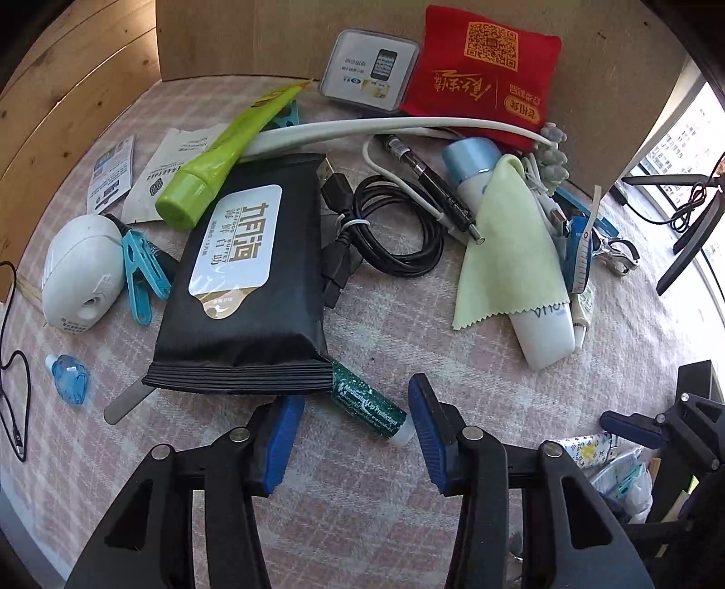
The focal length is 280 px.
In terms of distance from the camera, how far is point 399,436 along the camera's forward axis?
109mm

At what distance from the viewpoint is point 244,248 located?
112 mm

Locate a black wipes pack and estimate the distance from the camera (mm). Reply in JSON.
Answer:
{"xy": [245, 281], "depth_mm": 104}

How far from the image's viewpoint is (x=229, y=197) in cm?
13.2

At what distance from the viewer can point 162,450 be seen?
6.0cm

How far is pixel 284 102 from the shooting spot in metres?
0.148

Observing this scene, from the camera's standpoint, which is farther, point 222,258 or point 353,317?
point 353,317

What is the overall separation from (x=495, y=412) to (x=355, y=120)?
0.186m

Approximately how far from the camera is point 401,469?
11.3 centimetres

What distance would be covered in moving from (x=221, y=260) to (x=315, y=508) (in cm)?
12.2

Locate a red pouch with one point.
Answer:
[485, 77]

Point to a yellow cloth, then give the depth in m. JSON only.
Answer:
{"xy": [512, 245], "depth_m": 0.124}

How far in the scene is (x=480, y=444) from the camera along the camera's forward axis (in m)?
0.066

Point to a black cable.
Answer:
[399, 227]

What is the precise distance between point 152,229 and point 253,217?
0.290 feet

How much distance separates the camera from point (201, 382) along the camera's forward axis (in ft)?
0.290

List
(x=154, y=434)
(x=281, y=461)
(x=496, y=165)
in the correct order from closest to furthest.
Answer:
1. (x=281, y=461)
2. (x=154, y=434)
3. (x=496, y=165)

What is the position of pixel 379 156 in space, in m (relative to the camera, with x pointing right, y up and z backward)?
(0.015, 0.101, -0.168)

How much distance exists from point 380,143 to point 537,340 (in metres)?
0.160

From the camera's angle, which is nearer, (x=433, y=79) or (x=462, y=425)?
(x=462, y=425)

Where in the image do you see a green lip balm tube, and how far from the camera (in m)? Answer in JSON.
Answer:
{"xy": [369, 403], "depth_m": 0.110}

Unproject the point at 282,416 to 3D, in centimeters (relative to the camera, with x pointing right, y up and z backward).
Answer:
(-2.6, -3.8, -8.8)
